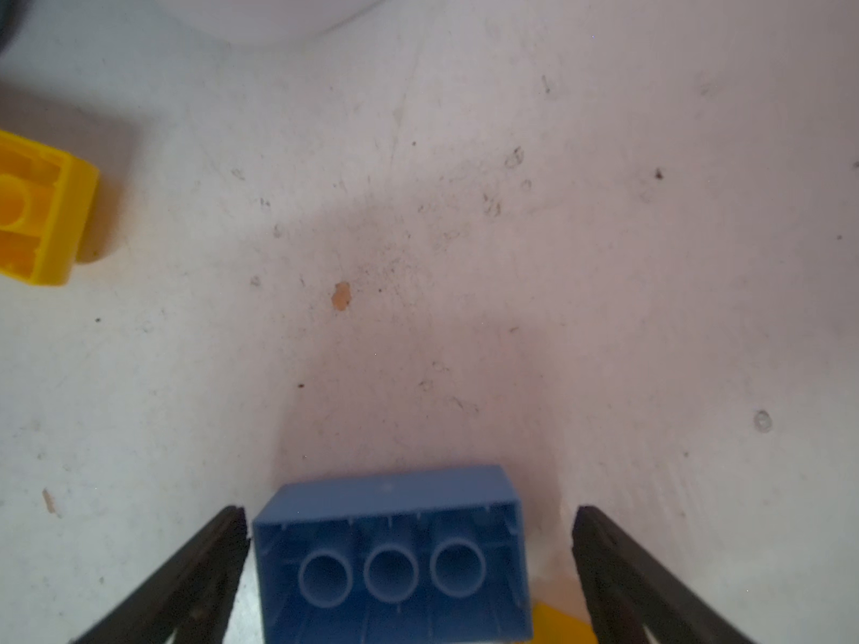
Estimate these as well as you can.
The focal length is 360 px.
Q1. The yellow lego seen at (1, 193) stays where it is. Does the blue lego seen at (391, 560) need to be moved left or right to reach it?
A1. Left.

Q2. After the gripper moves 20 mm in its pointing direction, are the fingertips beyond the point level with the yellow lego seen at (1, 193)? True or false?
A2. False.

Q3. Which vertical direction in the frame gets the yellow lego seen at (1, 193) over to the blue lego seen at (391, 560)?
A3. Down.

